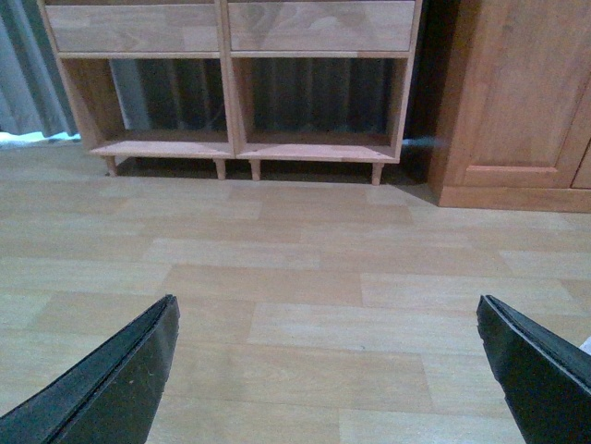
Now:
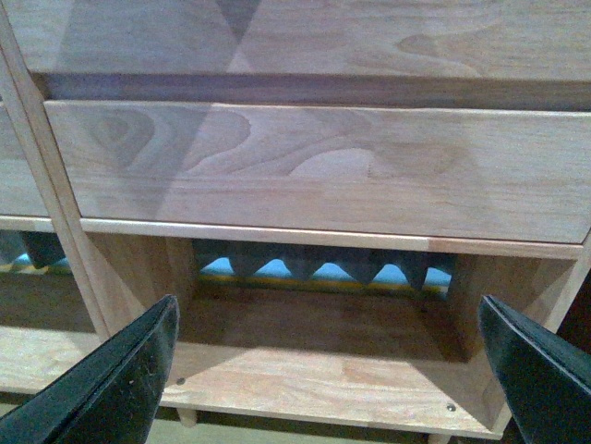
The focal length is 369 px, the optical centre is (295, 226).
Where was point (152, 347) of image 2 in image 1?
on the gripper
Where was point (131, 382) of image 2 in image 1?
on the gripper
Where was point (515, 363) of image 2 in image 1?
on the gripper
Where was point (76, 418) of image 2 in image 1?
on the gripper
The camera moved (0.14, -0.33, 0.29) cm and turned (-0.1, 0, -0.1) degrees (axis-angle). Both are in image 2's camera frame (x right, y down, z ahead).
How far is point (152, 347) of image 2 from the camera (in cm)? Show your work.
In image 1: it moves with the camera, so can't triangulate
Depth ≈ 8.4 cm
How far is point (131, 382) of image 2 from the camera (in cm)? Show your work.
In image 1: it moves with the camera, so can't triangulate
Depth ≈ 7.7 cm
